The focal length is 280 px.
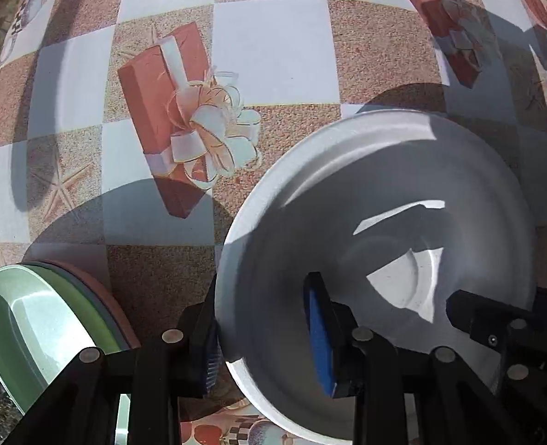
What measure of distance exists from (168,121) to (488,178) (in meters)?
0.146

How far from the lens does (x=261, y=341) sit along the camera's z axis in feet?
0.377

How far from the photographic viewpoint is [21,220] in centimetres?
12.1

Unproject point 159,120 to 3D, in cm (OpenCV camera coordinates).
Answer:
(-5.3, -4.7, 11.9)

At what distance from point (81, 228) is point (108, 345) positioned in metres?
0.062

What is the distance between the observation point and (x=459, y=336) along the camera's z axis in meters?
0.122

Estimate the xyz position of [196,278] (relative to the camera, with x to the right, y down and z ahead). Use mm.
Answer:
(-36, 26, 127)

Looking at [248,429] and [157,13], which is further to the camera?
[248,429]

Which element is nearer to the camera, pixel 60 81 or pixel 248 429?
pixel 60 81

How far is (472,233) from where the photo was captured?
117 mm

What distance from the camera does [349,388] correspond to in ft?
0.224

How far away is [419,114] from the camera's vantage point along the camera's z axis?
0.087 m

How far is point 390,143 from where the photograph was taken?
9.3 centimetres

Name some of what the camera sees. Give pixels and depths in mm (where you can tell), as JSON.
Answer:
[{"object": "pink plate", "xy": [106, 297]}, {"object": "white bowl", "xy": [383, 228], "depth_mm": 124}, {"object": "green plate", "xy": [28, 319]}]

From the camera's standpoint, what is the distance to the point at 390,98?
117 millimetres

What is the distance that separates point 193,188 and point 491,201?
138mm

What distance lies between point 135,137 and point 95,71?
5.0 cm
